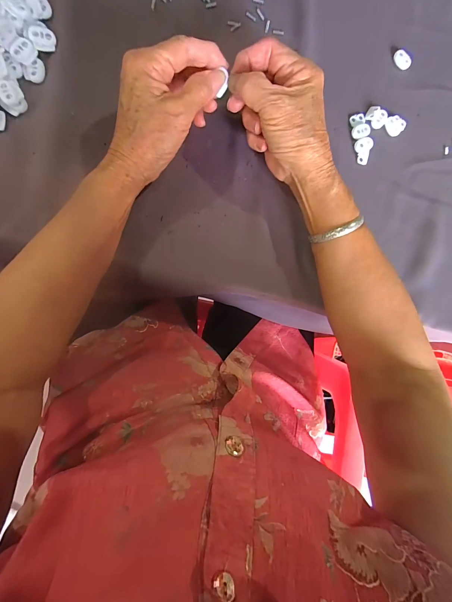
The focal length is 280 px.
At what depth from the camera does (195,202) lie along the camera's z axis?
0.982 ft

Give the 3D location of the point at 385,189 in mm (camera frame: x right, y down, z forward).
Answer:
(188, -132, 336)

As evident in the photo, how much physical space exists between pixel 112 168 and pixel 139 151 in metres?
0.026

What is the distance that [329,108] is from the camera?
0.329 m

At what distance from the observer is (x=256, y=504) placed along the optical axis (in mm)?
171

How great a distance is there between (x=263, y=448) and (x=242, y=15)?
427mm

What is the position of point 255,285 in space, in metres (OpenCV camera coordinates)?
(0.033, -0.017, 0.317)

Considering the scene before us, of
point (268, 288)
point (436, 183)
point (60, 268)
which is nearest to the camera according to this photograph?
point (60, 268)

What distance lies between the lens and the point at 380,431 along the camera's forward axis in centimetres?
25.3

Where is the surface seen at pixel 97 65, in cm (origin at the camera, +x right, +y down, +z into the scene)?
(-12.7, -23.4, 28.2)

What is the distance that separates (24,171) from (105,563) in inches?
12.32

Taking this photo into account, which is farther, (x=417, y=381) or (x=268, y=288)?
(x=268, y=288)

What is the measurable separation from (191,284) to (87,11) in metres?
0.287

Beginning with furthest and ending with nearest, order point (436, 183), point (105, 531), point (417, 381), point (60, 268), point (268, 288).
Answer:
1. point (436, 183)
2. point (268, 288)
3. point (417, 381)
4. point (60, 268)
5. point (105, 531)

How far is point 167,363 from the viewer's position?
31.6 centimetres

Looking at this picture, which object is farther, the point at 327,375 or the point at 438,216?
the point at 327,375

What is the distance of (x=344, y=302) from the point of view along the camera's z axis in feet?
0.923

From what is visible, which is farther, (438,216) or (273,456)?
(438,216)

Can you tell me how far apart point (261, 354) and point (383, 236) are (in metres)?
0.213

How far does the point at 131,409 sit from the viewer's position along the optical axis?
27.4 cm

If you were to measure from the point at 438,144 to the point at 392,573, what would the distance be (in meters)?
0.428

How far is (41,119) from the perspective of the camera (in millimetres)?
274

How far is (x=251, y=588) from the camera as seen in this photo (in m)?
0.152
